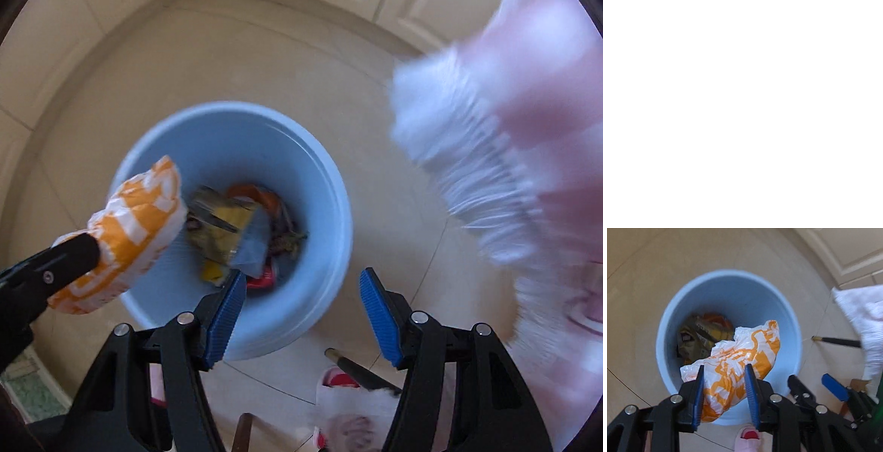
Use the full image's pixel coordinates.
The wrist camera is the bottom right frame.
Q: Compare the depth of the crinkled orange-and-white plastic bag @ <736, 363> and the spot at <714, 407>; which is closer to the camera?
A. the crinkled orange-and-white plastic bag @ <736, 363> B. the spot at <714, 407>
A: B. the spot at <714, 407>
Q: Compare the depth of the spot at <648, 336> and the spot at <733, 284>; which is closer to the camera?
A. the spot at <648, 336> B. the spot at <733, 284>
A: B. the spot at <733, 284>
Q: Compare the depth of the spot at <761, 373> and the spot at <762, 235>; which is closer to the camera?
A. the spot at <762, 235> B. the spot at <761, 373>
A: B. the spot at <761, 373>
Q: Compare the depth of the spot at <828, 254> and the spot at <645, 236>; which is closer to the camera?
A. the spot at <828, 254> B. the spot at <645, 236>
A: B. the spot at <645, 236>
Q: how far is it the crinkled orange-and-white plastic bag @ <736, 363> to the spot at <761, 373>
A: 0.025 m
